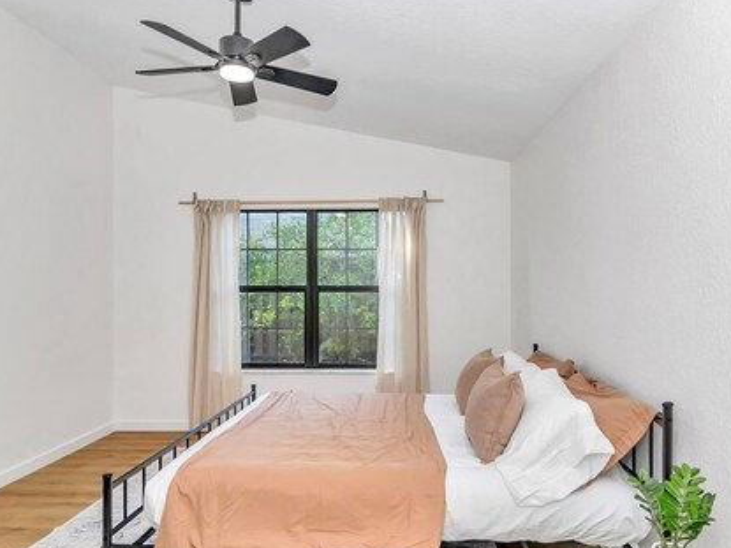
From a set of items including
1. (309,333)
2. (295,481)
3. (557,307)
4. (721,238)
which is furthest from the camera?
(309,333)

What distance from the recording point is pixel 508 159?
471 cm

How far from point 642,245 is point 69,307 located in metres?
4.08

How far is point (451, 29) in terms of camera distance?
260 centimetres

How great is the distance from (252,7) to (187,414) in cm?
345

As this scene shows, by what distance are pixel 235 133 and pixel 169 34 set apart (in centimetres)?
245

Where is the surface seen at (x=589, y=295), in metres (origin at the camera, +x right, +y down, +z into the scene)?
(1.23, 0.12, 2.88)

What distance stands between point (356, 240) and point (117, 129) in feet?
7.78

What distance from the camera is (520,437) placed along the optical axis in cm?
214

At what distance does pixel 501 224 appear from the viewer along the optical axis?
4.81 meters

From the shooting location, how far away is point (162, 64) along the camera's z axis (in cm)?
411

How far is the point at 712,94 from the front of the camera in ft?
5.81

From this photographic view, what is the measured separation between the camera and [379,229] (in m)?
4.76

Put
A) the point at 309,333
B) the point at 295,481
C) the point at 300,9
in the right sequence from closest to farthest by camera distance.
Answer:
1. the point at 295,481
2. the point at 300,9
3. the point at 309,333

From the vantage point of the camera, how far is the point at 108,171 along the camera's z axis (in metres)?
4.91

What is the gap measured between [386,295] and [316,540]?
291 cm

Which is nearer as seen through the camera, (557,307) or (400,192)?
(557,307)

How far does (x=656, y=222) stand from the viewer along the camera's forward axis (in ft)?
7.01

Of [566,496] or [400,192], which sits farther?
[400,192]

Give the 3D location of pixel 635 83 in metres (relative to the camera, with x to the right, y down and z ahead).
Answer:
(1.19, -0.83, 2.34)

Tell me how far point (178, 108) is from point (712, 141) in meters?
4.42

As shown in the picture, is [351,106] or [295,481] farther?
[351,106]

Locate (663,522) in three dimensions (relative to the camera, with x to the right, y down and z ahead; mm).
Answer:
(867, 723, 1492)
